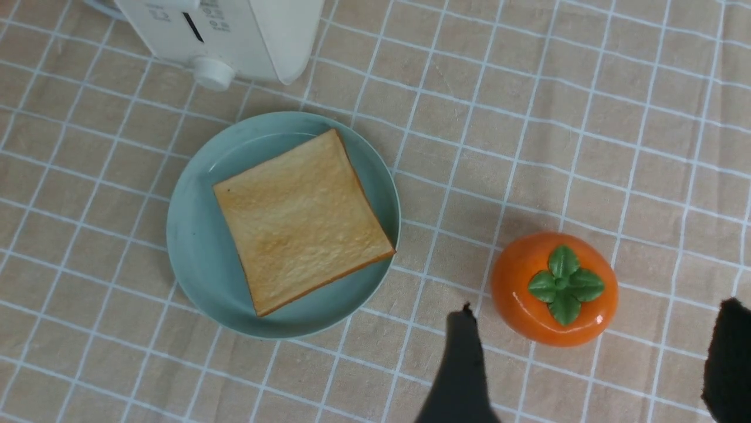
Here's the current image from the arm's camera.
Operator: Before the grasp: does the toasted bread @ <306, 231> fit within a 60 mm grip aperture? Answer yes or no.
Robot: no
